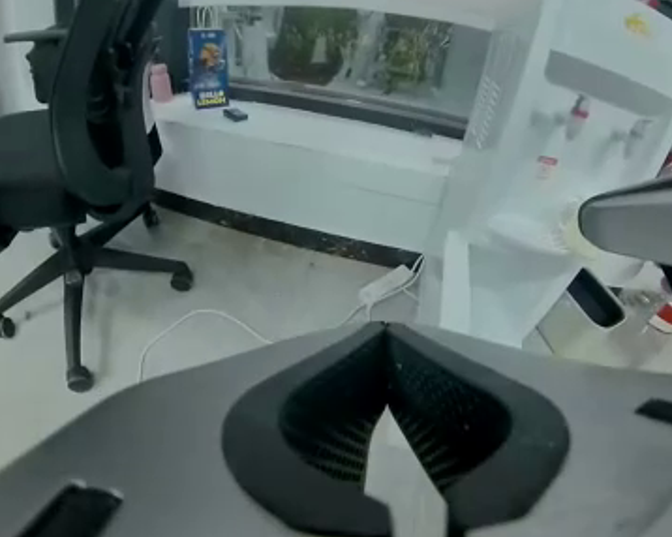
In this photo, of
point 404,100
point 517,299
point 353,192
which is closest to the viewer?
point 517,299

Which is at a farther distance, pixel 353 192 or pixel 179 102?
pixel 179 102

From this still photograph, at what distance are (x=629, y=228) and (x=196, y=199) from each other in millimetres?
1152

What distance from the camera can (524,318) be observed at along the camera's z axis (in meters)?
0.660

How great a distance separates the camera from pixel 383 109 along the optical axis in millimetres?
865

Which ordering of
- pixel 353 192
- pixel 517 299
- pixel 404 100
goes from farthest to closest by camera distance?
pixel 404 100, pixel 353 192, pixel 517 299

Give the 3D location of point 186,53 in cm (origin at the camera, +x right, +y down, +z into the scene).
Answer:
(-66.0, -82.4, 90.1)

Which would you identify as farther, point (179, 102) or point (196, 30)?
point (179, 102)

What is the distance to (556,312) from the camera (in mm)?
716

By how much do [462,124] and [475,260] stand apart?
616mm

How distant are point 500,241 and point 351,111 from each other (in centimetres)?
71.5

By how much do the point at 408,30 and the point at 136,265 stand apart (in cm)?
114.8

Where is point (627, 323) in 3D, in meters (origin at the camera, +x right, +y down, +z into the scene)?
(1.057, 0.294, 0.768)

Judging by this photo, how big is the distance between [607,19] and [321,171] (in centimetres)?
72.2

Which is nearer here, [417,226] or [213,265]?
[417,226]

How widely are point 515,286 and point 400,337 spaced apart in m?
0.643

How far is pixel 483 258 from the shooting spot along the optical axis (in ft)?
1.642

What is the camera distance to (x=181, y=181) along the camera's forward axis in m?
0.968

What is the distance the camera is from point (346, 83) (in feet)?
3.015

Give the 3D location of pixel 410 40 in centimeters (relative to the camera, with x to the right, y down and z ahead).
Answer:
(23.7, -77.3, 73.9)

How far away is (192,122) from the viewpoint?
2.633ft

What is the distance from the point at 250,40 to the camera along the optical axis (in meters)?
0.914

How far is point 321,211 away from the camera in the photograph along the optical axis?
879 millimetres
